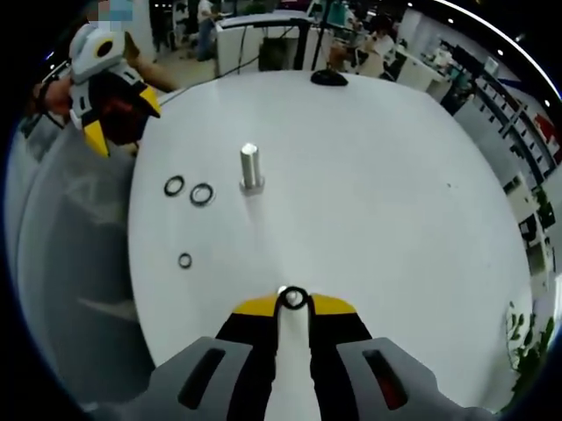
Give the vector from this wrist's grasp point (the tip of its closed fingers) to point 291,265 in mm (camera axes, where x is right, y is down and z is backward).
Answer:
(1, -7, -72)

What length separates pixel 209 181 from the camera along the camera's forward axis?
0.774ft

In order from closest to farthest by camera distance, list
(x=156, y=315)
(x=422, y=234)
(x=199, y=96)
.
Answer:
(x=156, y=315), (x=422, y=234), (x=199, y=96)

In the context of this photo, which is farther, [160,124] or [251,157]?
[160,124]

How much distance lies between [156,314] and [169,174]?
198 millimetres

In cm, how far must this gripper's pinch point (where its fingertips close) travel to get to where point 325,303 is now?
4.0

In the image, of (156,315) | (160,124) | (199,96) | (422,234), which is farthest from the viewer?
(199,96)

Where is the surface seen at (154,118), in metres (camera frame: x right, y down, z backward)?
(-0.300, -0.216, -0.298)

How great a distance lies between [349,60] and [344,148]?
2.127m

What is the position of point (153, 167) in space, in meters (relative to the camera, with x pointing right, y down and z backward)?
(-0.218, -0.076, -0.239)

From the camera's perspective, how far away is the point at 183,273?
18.0 centimetres

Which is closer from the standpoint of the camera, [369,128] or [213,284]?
[213,284]

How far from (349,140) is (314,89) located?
0.204 meters

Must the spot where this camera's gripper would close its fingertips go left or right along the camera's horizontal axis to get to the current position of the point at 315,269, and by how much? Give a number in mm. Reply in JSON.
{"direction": "right", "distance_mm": 27}

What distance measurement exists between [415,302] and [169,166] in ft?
1.342

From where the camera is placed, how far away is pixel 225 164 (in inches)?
9.86

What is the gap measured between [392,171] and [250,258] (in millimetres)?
268

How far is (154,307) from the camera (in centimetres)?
15.6

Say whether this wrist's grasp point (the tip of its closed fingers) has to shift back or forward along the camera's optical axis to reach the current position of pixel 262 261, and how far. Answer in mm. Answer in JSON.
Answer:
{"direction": "forward", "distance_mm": 71}

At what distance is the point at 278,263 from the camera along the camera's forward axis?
7.78 inches

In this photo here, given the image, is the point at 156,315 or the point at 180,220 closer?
the point at 156,315

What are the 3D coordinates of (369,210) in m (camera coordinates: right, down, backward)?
(0.112, -0.007, -0.239)

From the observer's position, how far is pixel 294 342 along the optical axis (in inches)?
6.32

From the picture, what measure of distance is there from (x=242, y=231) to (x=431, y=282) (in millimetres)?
273

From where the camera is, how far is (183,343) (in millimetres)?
144

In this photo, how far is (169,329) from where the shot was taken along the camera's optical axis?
14.8 cm

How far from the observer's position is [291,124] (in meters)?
0.303
